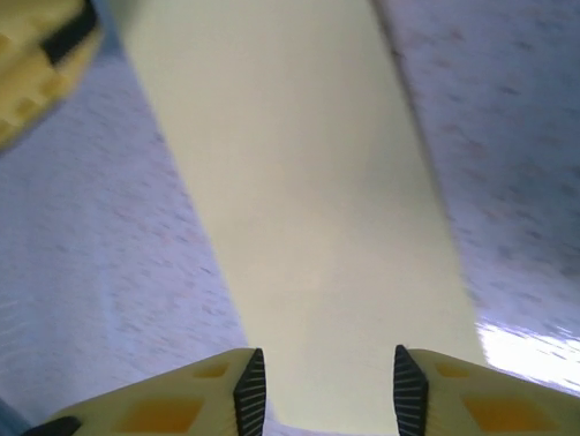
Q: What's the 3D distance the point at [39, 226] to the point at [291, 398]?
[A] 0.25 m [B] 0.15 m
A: [A]
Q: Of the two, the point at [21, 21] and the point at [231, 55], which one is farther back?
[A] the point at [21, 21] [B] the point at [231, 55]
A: [B]
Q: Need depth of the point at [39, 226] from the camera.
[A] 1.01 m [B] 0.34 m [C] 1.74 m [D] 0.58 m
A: [B]
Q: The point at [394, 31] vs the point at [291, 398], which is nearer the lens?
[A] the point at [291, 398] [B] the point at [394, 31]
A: [B]
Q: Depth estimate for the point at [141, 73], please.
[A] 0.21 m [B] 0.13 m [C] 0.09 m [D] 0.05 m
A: [A]
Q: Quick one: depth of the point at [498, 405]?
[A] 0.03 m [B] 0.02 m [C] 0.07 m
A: [C]
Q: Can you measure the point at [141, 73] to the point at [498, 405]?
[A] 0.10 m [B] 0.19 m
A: [B]
